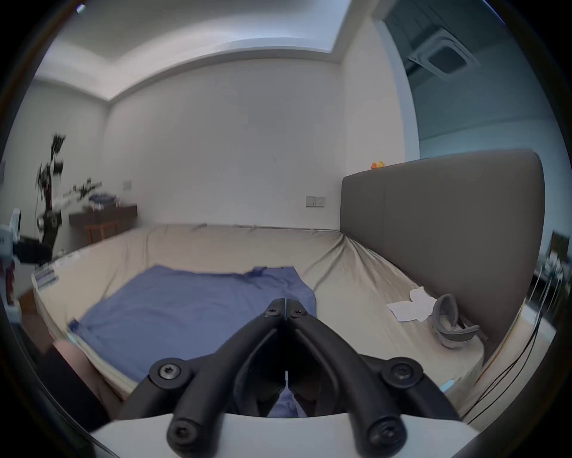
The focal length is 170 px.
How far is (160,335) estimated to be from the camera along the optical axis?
0.948 ft

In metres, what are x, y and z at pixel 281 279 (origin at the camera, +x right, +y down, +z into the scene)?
(-0.016, 0.187, 0.609)

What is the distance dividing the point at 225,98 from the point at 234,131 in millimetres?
407

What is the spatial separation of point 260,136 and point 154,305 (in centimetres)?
149.4

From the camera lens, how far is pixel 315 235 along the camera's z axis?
4.393 feet

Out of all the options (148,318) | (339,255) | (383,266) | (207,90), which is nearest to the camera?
(148,318)

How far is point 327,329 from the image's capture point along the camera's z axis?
7.1 cm

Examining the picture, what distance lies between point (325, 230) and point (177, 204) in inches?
58.43

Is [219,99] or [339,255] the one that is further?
[219,99]

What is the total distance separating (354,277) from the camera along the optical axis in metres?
0.638

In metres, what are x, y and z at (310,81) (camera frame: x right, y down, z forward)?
(0.250, -1.502, 1.281)

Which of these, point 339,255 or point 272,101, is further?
point 272,101

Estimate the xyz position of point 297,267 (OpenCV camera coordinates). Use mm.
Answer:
(51, 171, 752)

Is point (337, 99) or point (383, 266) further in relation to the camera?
point (337, 99)

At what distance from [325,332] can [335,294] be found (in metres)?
0.512

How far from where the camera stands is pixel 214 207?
150.7cm

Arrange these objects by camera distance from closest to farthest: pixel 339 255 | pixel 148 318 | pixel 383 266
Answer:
pixel 148 318, pixel 383 266, pixel 339 255

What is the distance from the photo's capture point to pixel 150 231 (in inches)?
53.21

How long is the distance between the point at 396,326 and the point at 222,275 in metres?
0.634

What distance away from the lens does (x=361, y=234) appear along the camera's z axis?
3.529ft

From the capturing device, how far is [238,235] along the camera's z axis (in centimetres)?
127.2

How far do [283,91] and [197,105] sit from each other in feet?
2.926

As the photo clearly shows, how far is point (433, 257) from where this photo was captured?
448 millimetres
